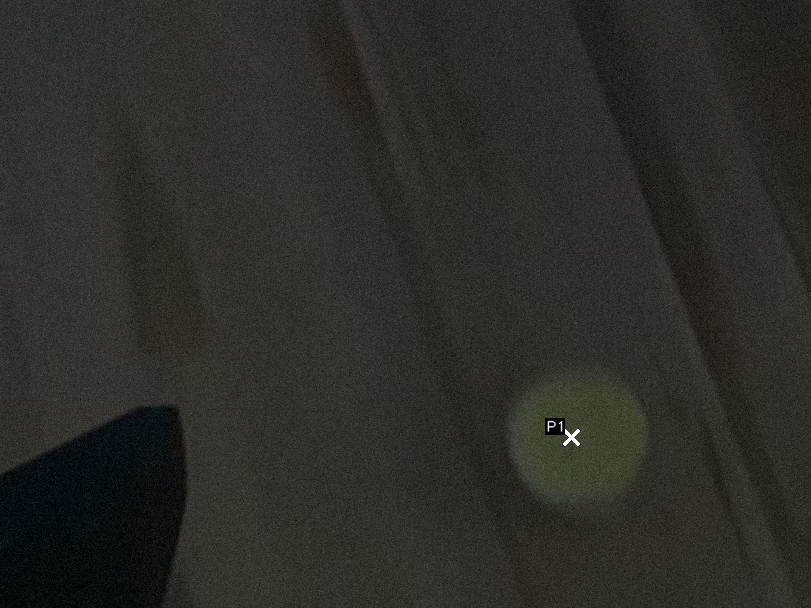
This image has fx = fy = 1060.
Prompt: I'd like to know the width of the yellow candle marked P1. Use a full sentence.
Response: Side to side, the width of the yellow candle marked P1 is about 4.9 centimetres.

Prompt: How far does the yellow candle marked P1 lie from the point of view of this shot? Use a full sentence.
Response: Along the camera's viewing axis, the yellow candle marked P1 is 36.4 centimetres out.

